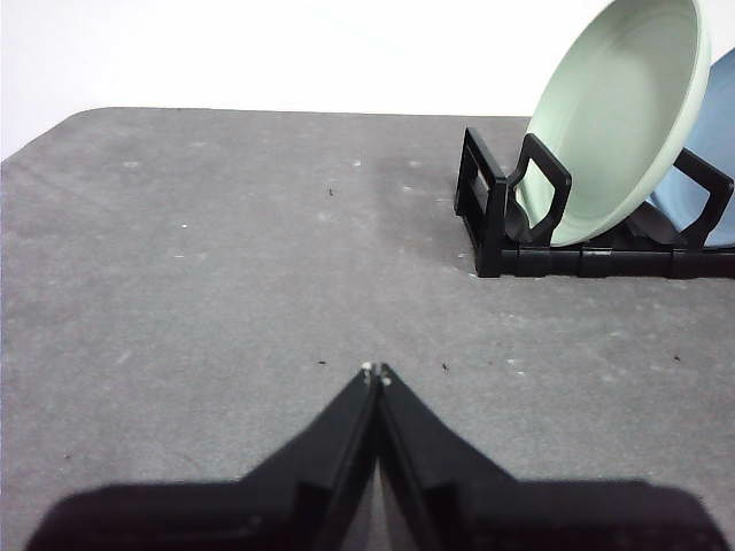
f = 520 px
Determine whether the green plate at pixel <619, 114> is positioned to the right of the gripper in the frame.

Yes.

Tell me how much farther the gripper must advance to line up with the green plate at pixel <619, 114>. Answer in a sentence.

The approach-axis offset between the TCP and the green plate at pixel <619, 114> is 0.309 m.

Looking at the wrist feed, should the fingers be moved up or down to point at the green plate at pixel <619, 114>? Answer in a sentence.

Per the wrist feed, pointing the jaws at the green plate at pixel <619, 114> needs a move up.

